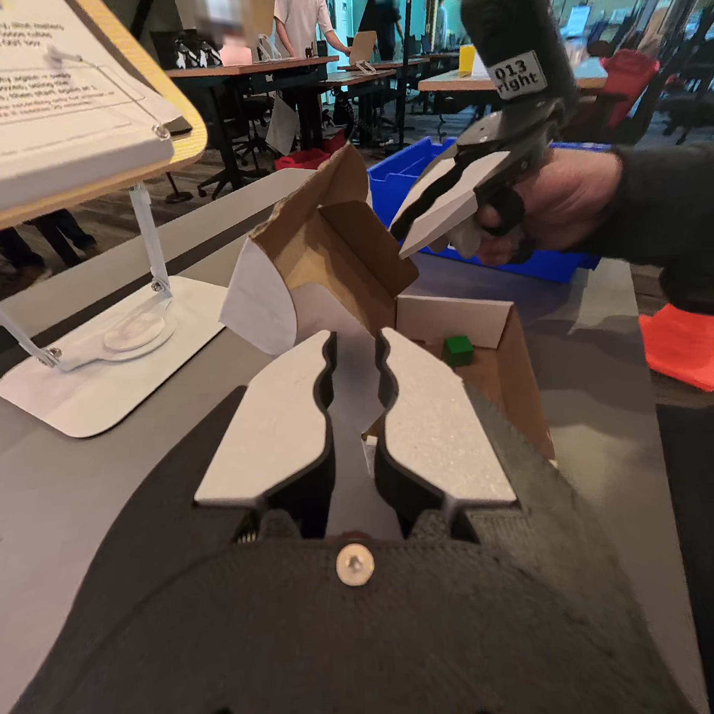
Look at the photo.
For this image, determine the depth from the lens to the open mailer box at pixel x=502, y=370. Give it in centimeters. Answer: 26.8 cm
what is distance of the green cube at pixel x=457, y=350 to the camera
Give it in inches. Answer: 10.6 in
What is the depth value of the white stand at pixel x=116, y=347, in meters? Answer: 0.319 m
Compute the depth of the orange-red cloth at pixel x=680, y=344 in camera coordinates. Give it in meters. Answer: 1.117 m
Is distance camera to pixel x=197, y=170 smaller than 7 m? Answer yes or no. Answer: Yes
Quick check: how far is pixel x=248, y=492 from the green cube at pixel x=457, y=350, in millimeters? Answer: 237 mm
